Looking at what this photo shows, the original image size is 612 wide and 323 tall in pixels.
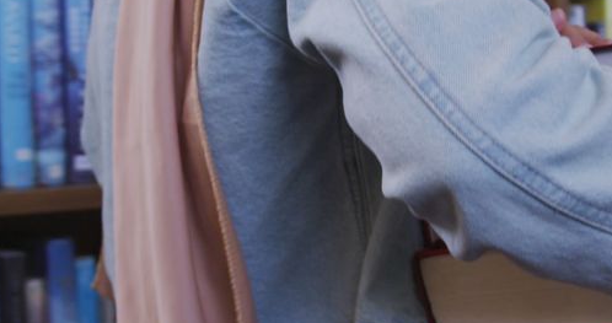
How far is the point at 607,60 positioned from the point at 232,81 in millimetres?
251

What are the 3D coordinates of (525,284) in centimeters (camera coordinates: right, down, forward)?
(14, 8, 61)

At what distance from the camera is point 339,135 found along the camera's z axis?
0.61 meters

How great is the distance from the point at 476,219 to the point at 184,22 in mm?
243

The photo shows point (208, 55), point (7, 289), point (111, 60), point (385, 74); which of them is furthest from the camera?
point (7, 289)

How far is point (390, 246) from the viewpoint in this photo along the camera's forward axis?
0.60 m

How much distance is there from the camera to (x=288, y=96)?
58cm

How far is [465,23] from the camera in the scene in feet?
1.52

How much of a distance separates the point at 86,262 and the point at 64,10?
0.28 meters

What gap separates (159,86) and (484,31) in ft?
0.72

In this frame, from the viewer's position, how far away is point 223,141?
583 millimetres

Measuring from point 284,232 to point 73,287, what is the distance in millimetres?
568

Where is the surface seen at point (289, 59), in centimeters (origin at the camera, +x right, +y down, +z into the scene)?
(-1, -6, 57)

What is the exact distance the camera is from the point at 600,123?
467 millimetres

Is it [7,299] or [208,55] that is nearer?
[208,55]

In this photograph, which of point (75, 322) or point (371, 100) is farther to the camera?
point (75, 322)

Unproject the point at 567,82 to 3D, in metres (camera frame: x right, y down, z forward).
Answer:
(0.13, -0.04, 0.47)

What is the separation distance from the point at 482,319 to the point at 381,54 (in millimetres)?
217

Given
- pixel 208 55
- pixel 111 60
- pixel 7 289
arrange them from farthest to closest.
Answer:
pixel 7 289, pixel 111 60, pixel 208 55

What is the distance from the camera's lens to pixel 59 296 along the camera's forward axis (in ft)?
3.63

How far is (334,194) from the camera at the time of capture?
2.04 ft

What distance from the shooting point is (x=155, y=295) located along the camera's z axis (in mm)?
640

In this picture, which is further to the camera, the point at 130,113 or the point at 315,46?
the point at 130,113
